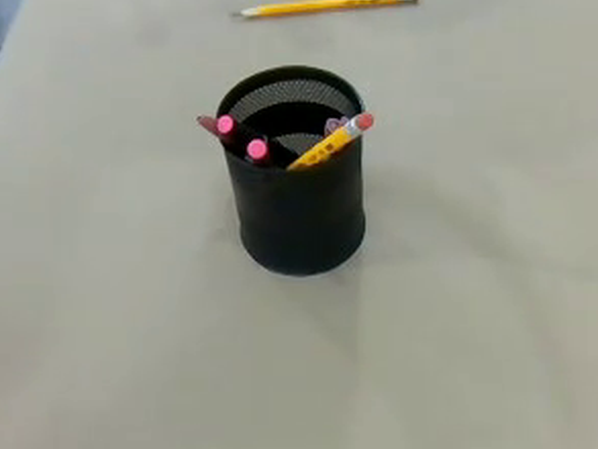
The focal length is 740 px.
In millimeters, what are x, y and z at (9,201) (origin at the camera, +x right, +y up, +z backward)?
(-216, 22, -527)

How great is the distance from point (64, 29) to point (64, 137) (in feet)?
0.476

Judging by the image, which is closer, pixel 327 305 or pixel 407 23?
pixel 327 305

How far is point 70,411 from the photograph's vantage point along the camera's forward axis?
42.0 cm

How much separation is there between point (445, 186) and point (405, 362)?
0.136 metres

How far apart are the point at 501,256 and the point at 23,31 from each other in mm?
476

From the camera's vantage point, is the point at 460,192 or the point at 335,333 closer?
the point at 335,333

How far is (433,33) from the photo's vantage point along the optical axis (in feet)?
1.967

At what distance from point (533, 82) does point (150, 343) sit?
0.351 metres

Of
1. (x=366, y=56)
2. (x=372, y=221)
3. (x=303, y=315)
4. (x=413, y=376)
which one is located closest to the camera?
(x=413, y=376)

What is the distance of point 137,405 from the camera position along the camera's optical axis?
1.380ft

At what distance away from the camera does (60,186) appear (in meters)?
0.530

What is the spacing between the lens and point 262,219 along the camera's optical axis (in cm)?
43.3

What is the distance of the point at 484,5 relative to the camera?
0.620 m

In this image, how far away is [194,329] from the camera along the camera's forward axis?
44.9 centimetres

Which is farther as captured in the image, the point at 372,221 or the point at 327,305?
the point at 372,221

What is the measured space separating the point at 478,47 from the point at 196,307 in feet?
1.035

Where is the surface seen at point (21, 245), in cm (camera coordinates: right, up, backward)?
(-19.5, -1.1, -49.9)

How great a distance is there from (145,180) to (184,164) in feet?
0.099

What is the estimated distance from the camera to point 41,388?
0.432 metres

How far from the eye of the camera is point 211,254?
48.2 cm

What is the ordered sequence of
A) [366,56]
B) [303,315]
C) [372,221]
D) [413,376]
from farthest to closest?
[366,56] > [372,221] > [303,315] > [413,376]

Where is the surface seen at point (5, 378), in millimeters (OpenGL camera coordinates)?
(-187, -94, -437)
